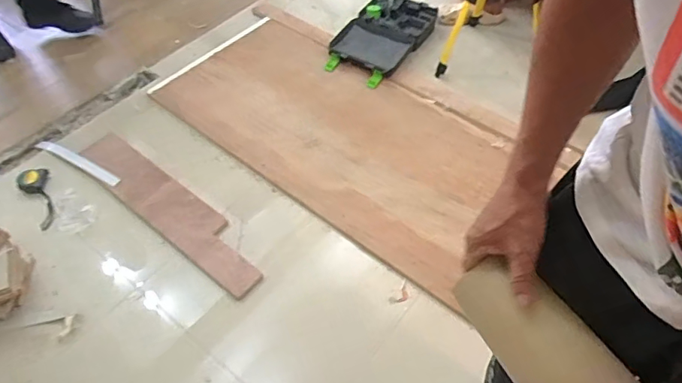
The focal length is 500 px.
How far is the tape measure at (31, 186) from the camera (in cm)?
142.8
